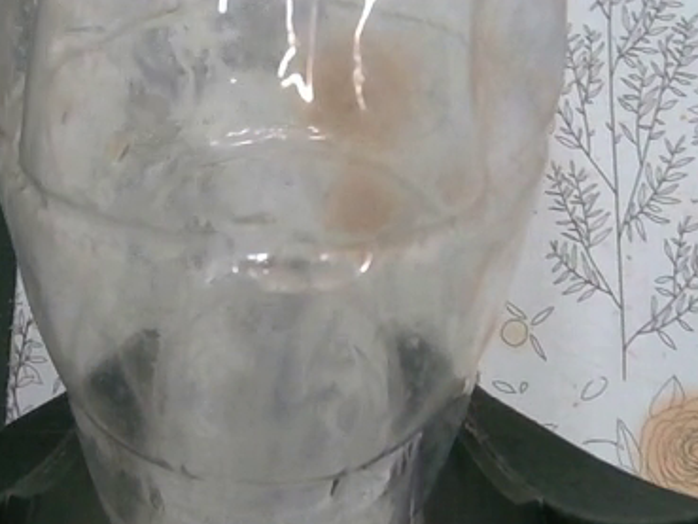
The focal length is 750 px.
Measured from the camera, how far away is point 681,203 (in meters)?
0.269

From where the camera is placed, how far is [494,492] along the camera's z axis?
3.02 inches

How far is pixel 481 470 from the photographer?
84mm

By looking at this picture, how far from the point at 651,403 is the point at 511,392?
0.162 ft

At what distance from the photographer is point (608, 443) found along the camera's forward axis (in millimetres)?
260

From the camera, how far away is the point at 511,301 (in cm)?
25.8

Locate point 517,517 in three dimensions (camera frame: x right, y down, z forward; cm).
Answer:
(1.5, 2.3, 6.8)

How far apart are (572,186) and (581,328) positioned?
0.049m

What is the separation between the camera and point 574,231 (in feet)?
0.862

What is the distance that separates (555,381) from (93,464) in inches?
7.83

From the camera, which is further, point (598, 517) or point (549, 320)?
point (549, 320)

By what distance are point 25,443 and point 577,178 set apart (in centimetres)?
21.8

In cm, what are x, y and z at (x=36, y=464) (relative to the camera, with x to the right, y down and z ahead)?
(-3.5, 2.3, 8.1)

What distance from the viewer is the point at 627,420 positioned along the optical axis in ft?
0.858

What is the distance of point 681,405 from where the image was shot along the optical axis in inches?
10.41
